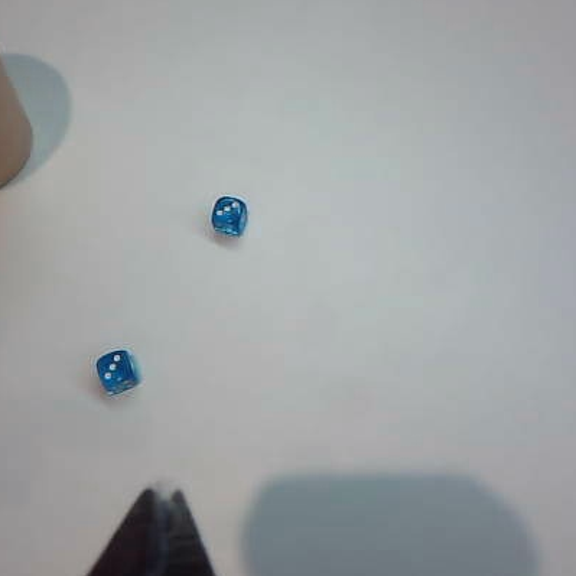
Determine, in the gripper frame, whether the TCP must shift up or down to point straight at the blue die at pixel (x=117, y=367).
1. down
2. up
1.

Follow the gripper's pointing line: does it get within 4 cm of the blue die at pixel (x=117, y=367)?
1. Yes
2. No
2.

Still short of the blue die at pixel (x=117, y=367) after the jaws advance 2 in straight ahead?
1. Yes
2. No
1.

